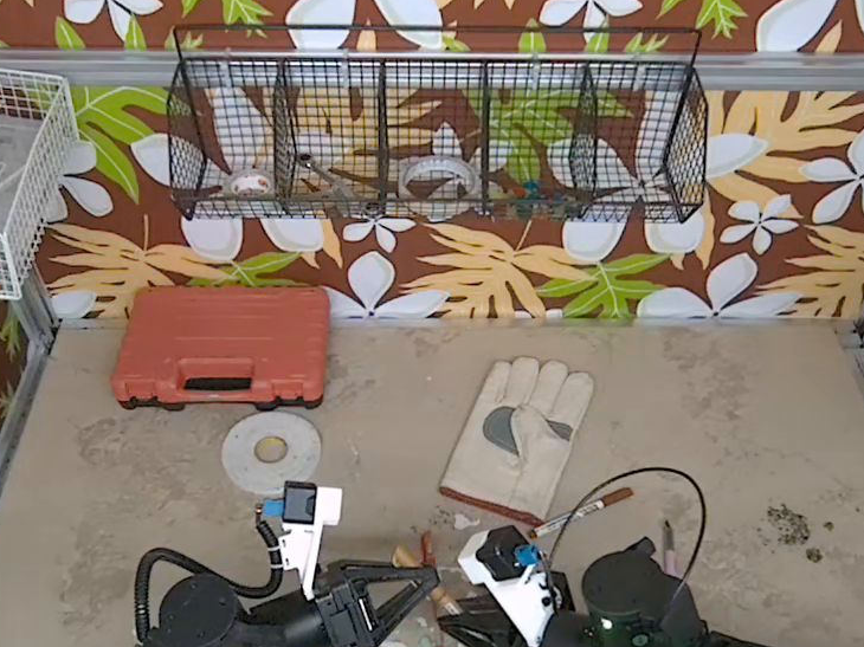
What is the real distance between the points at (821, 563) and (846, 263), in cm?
43.9
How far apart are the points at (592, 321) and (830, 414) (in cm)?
34.6
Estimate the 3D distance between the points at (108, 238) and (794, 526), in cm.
94.1
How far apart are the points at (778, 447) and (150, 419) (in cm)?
80.4
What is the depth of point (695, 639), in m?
0.599
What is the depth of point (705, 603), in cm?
96.6
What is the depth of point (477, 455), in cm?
107.9
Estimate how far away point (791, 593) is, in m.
0.968
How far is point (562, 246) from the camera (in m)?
1.167
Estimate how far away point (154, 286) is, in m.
1.212
